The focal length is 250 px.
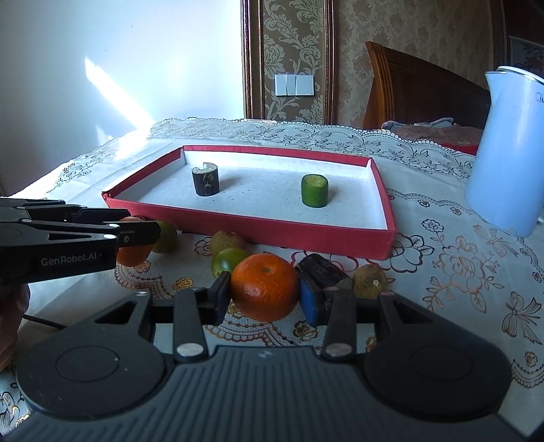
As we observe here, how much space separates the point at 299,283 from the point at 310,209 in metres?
0.17

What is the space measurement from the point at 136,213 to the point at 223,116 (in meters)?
0.78

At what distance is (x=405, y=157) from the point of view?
0.46m

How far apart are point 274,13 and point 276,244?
3.116 ft

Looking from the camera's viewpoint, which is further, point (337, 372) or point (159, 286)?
point (159, 286)

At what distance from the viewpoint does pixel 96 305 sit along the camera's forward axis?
173 millimetres

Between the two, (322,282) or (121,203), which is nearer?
(322,282)

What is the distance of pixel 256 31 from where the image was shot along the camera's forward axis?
76.2 cm

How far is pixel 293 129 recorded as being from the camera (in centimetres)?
61.3

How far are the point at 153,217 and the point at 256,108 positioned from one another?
0.79 meters

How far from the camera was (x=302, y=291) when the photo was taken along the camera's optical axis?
0.402 feet

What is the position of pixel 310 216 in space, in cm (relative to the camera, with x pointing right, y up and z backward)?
(5.1, -0.1, -27.6)

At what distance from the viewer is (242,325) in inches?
6.52

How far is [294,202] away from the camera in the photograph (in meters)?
0.30

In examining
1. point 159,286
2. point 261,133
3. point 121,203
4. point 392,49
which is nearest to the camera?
point 159,286

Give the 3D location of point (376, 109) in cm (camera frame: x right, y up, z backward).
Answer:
(54.7, 51.3, -107.1)

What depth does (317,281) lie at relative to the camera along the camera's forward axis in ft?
0.54

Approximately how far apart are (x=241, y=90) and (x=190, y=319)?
962 millimetres

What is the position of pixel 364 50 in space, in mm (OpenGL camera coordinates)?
(497, 810, -986)

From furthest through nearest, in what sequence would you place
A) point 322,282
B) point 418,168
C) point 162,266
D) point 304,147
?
point 304,147, point 418,168, point 162,266, point 322,282

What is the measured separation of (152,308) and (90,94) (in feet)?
3.38

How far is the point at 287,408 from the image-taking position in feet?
0.12

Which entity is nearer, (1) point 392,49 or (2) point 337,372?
(2) point 337,372
